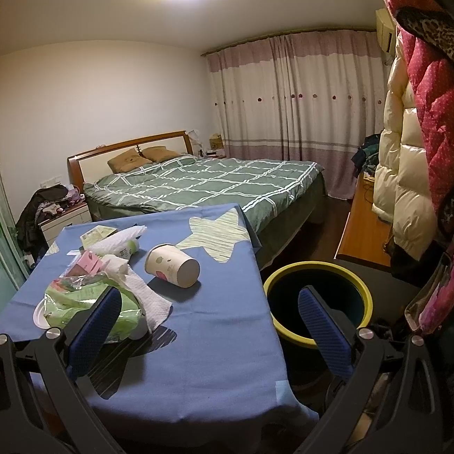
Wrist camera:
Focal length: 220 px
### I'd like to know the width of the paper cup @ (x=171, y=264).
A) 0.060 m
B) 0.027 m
A

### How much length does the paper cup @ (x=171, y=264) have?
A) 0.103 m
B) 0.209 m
A

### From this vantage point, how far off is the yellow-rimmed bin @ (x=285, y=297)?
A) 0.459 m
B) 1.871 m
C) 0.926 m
A

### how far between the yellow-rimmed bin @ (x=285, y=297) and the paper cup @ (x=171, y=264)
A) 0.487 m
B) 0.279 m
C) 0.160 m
B

